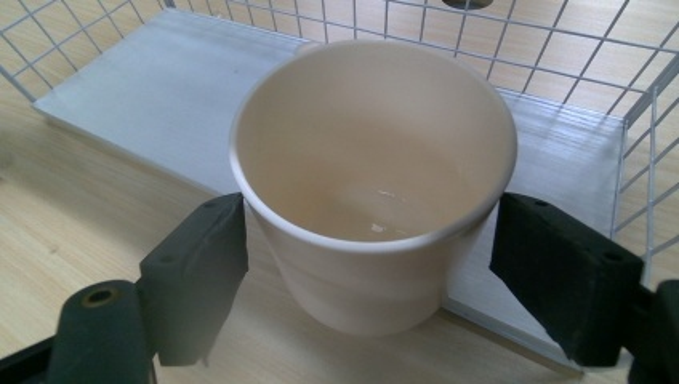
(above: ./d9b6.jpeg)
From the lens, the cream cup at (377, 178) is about 0.17 metres away.
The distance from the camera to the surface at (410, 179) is 0.17 metres.
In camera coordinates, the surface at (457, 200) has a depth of 0.14 metres.
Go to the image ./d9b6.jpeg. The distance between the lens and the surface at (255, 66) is 0.27 metres.
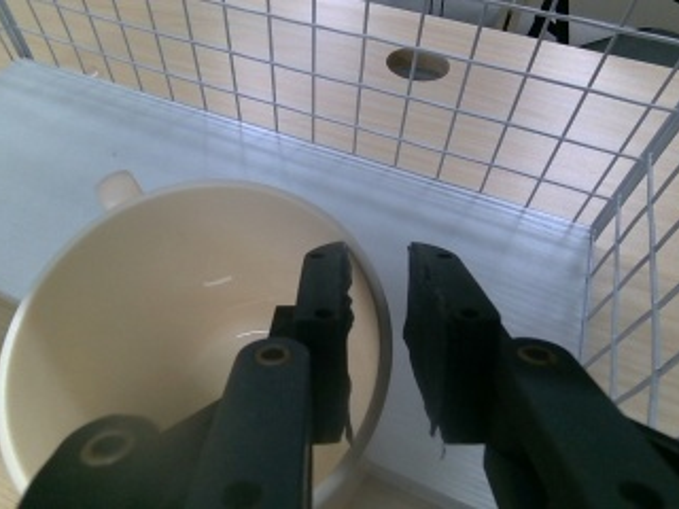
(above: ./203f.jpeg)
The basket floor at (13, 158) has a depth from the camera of 0.26 metres.
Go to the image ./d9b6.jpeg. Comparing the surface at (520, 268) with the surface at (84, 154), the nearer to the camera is the surface at (520, 268).
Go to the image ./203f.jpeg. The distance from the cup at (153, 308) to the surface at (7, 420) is 0.08 metres.
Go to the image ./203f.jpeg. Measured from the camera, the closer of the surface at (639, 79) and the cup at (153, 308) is the cup at (153, 308).
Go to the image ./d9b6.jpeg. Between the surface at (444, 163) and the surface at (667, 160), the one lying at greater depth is the surface at (667, 160).
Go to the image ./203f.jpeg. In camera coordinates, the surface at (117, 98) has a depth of 0.30 metres.
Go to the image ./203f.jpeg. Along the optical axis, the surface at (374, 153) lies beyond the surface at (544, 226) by 0.05 metres.
